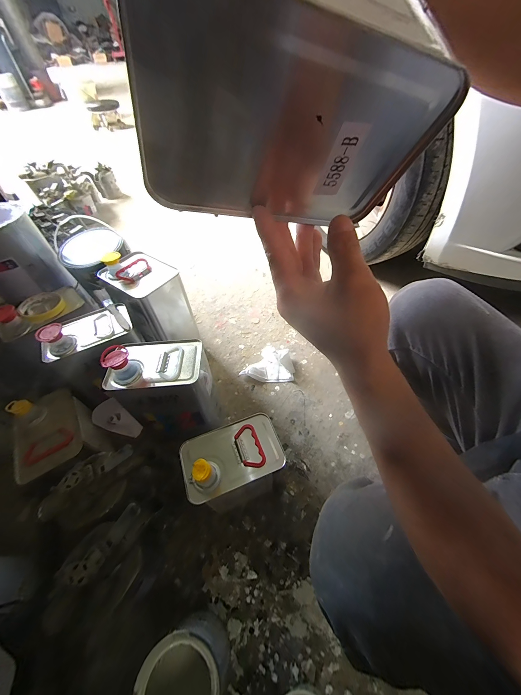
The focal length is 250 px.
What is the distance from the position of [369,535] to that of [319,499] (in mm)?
355

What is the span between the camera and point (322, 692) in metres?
0.378

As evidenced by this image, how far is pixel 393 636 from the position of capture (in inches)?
7.95

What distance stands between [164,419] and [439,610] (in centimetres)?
48.2

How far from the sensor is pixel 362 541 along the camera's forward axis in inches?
8.98

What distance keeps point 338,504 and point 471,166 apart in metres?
0.689

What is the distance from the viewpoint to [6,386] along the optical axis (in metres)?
0.630

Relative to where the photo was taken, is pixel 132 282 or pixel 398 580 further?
pixel 132 282

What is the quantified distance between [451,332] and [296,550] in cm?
47.8

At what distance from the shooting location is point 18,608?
1.244ft

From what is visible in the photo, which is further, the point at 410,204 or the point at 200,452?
the point at 410,204

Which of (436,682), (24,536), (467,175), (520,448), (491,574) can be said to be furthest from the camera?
(467,175)

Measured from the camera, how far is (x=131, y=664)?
0.449m

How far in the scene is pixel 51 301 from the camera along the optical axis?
0.593 m

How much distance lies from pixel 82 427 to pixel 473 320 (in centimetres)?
70.9

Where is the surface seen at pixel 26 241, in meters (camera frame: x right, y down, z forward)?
(-0.549, -0.248, 0.590)

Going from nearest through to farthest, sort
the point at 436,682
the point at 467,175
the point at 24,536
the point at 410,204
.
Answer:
the point at 436,682 < the point at 24,536 < the point at 467,175 < the point at 410,204

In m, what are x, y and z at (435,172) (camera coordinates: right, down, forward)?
(0.449, -0.449, 0.647)

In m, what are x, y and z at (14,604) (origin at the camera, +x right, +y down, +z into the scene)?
(-0.378, 0.394, 0.386)

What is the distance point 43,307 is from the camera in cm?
58.5

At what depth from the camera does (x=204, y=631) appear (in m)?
0.354

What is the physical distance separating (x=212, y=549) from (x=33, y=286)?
0.734 meters

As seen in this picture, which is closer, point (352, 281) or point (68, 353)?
point (352, 281)
